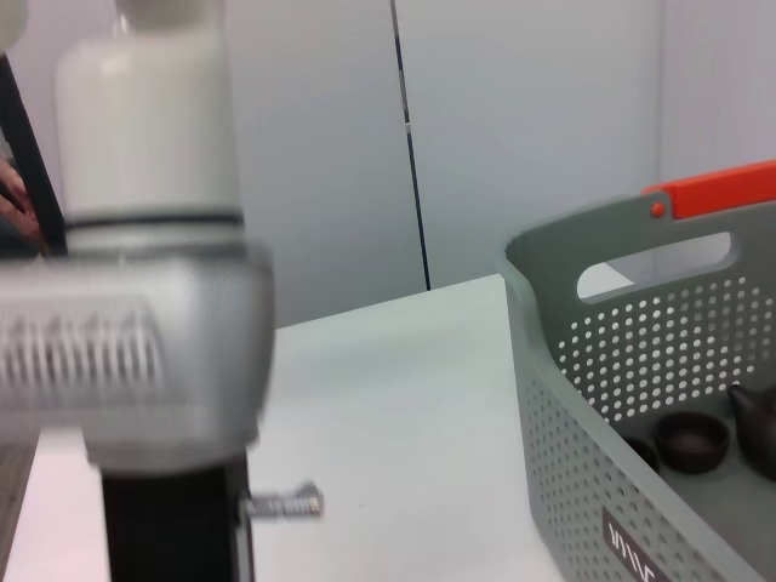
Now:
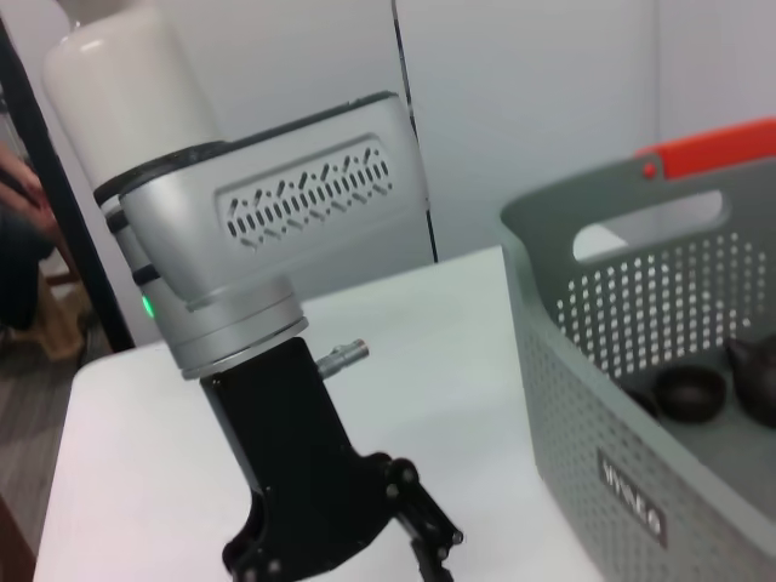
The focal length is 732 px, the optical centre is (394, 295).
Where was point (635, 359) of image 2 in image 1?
[636, 403]
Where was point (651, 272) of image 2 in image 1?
[656, 314]
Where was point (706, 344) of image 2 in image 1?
[708, 390]
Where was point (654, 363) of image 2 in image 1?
[655, 407]
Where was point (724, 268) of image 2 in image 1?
[730, 312]
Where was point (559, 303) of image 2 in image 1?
[561, 344]
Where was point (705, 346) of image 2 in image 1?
[707, 391]
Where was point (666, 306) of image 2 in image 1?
[670, 349]
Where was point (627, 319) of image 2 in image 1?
[629, 362]
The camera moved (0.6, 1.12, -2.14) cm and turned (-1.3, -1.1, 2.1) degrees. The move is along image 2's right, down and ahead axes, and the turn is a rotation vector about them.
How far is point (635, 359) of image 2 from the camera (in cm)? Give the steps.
In image 1: (636, 403)
Lens distortion: small
Without the rotation = (636, 403) rotated by (1.3, 1.1, -2.1) degrees = (654, 378)
Disparity in x = 654 − 635 = 19 px
Pixels from centre = 654 − 394 = 260 px
Depth = (focal length × move right − pixels from centre × move ahead) ÷ disparity = (732 × 0.6 − 260 × (-2.14)) ÷ 19 = (439.2 − (-556.4)) ÷ 19 = 995.6 ÷ 19 = 52.4 cm
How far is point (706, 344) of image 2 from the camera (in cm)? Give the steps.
In image 1: (708, 390)
Lens distortion: small
Without the rotation = (708, 390) rotated by (1.3, 1.1, -2.1) degrees = (727, 362)
Disparity in x = 727 − 706 = 21 px
Pixels from centre = 727 − 394 = 333 px
Depth = (focal length × move right − pixels from centre × move ahead) ÷ disparity = (732 × 0.6 − 333 × (-2.14)) ÷ 21 = (439.2 − (-712.62)) ÷ 21 = 1151.82 ÷ 21 = 54.8 cm
